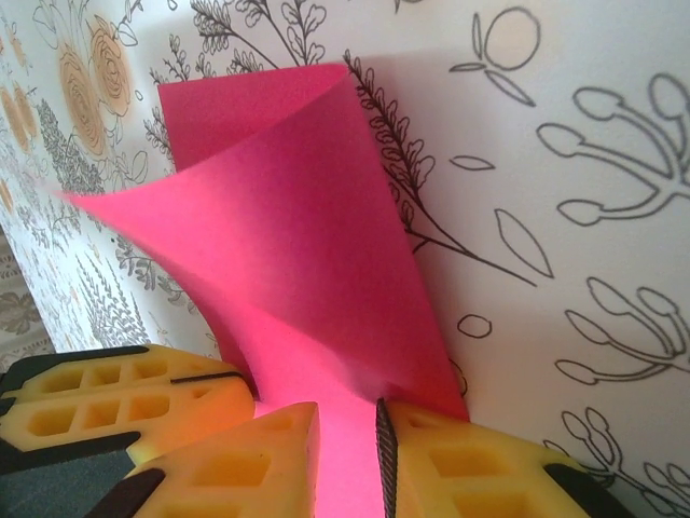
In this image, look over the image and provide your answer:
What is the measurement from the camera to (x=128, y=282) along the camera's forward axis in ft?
0.670

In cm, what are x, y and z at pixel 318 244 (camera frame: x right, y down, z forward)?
(-0.5, -0.2, 6.9)

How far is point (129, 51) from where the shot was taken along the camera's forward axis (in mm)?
121

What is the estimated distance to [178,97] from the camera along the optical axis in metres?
0.107

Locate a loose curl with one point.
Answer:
(291, 236)

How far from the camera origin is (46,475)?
9.6 cm

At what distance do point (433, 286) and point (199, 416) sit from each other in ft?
0.276

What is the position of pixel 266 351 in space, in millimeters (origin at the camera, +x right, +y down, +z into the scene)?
(-23, 27, 121)

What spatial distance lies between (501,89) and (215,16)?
6.6cm

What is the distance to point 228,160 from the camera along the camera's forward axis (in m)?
0.064

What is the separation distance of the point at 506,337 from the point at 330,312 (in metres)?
0.029

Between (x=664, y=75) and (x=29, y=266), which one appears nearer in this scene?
(x=664, y=75)

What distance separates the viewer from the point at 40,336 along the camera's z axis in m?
0.660

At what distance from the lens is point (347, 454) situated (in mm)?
113

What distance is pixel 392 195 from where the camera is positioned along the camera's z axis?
0.071 metres

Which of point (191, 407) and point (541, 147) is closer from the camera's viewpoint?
point (541, 147)

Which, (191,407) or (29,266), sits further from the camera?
(29,266)

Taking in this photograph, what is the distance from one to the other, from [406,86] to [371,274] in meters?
0.030
